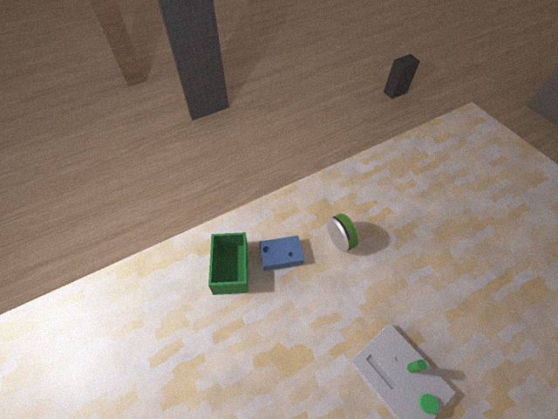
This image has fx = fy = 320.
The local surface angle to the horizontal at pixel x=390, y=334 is 0°.
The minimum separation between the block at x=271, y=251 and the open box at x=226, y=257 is 3 centimetres.
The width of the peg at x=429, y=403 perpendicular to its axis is 3 centimetres.
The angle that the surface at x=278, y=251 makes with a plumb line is 90°.
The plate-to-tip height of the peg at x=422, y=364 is 5 centimetres.
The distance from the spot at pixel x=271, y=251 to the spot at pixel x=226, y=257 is 11 centimetres.
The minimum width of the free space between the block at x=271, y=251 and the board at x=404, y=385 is 21 centimetres.
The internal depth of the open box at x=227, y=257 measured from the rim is 5 centimetres.
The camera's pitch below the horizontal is 57°.
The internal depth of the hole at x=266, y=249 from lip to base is 1 centimetre.
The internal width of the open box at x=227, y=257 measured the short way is 7 centimetres.
